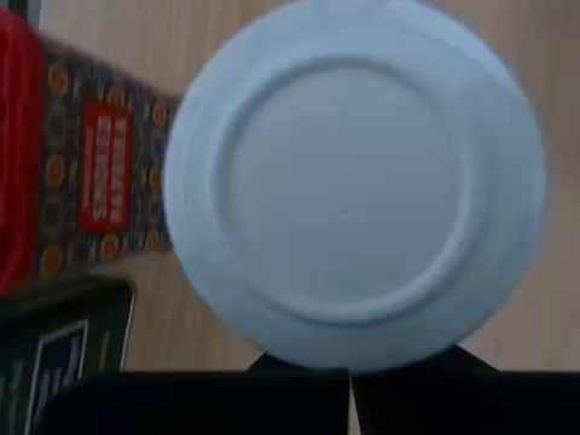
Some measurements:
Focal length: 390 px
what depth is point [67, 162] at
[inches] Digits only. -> 4
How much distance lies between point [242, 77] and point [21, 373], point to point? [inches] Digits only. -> 5
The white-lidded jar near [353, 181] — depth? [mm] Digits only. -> 63
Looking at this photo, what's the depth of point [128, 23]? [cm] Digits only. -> 28
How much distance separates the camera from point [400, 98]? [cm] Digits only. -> 6
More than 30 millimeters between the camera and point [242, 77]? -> yes
